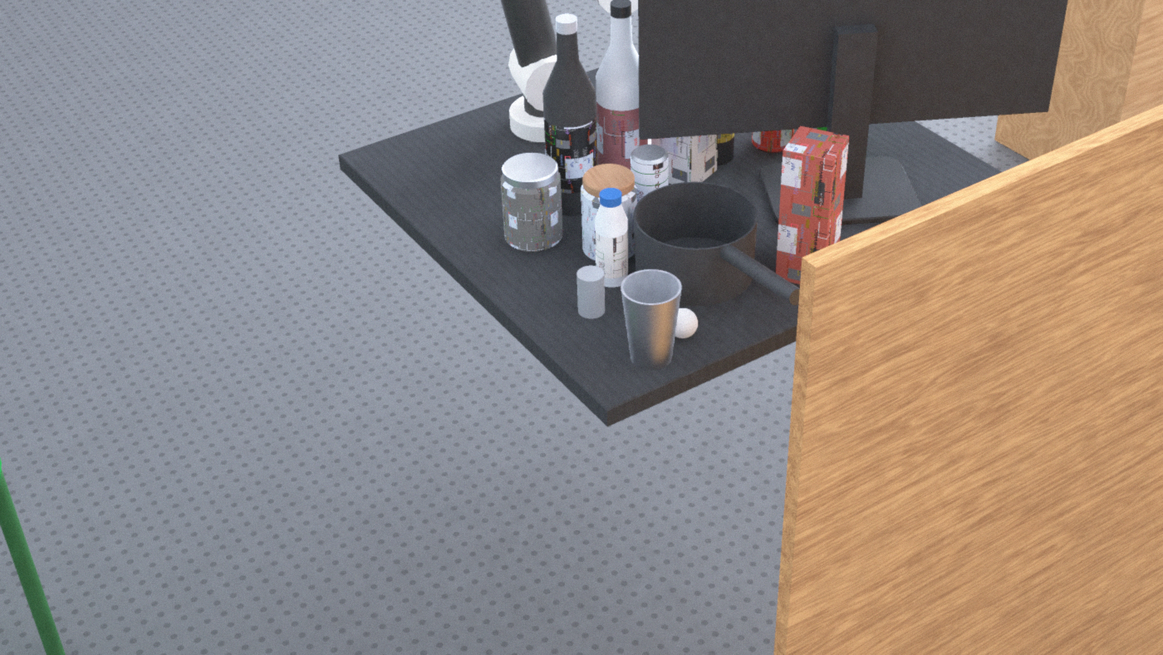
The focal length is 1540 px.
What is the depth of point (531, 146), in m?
2.449
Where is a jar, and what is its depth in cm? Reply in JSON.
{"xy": [532, 202], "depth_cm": 215.5}
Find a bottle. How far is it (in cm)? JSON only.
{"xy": [611, 238], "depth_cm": 208.9}
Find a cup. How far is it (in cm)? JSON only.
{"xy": [650, 317], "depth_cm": 192.6}
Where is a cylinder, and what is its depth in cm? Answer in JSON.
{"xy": [591, 292], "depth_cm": 205.5}
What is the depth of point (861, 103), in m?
2.187
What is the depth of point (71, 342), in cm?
322.3
